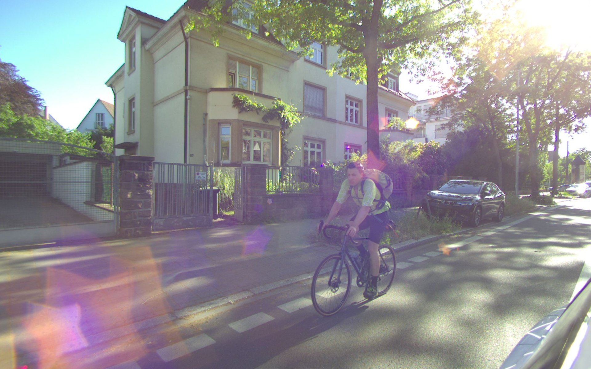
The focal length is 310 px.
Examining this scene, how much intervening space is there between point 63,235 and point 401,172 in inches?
551

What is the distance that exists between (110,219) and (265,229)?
366cm

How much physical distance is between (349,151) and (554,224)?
1209cm

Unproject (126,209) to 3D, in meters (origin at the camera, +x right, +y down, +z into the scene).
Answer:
(-3.72, 0.61, 6.87)

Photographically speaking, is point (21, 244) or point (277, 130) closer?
point (21, 244)

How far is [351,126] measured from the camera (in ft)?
69.0

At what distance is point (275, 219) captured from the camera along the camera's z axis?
9.83 m

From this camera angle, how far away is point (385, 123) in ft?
78.6

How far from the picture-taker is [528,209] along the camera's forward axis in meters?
16.6

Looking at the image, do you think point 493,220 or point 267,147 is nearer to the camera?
point 493,220

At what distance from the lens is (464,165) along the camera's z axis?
26.4 meters

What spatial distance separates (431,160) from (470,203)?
1388cm

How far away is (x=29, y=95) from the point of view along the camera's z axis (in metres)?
37.4

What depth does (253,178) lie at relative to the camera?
9.28 metres

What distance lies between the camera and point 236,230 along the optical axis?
8003mm

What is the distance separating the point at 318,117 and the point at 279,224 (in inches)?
436

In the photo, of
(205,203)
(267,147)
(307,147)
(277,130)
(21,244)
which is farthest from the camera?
(307,147)

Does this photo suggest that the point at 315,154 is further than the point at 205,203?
Yes

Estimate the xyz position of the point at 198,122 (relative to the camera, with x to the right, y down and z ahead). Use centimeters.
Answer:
(-408, -248, 1336)

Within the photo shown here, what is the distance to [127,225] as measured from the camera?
6902mm

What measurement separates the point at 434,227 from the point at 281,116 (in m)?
8.51

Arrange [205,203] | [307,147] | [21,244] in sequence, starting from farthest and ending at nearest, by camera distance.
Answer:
[307,147]
[205,203]
[21,244]

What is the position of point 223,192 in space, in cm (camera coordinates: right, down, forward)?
(-267, 43, 1205)
